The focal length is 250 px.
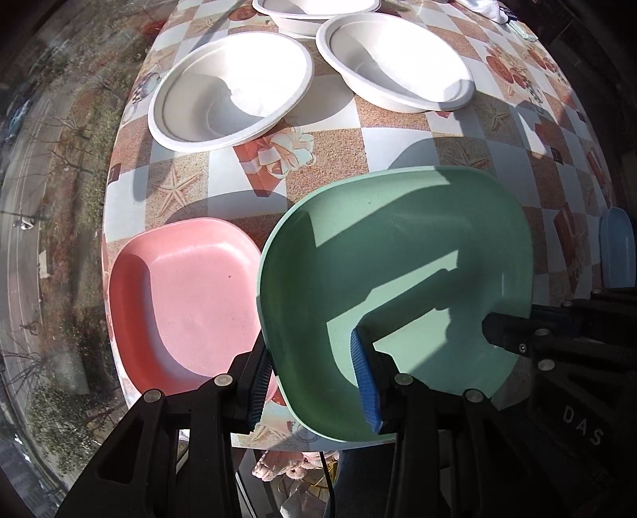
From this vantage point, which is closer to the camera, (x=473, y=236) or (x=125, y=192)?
(x=473, y=236)

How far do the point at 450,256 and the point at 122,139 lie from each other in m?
0.351

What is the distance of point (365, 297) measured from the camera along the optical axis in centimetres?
13.4

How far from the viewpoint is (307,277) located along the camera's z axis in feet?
0.420

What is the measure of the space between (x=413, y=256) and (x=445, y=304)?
0.124 feet

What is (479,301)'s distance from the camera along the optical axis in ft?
0.429

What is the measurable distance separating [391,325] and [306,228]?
0.240 feet

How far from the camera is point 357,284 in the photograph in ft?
0.435

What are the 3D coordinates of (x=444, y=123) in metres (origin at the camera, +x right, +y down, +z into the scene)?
(0.128, -0.147, 0.186)

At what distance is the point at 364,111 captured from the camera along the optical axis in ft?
0.619

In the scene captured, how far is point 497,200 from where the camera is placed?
0.106m

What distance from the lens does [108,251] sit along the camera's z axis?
0.194m

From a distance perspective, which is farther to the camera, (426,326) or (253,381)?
(426,326)

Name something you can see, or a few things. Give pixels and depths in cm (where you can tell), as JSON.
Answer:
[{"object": "blue plate", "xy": [616, 250]}, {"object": "green plate", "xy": [398, 255], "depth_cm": 13.0}, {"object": "pink plate", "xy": [183, 302]}]

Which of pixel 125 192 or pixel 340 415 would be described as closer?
pixel 340 415

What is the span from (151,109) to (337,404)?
9.84 inches

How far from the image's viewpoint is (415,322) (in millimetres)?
135

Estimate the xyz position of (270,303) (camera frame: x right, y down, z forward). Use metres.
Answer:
(-0.020, 0.015, 0.111)
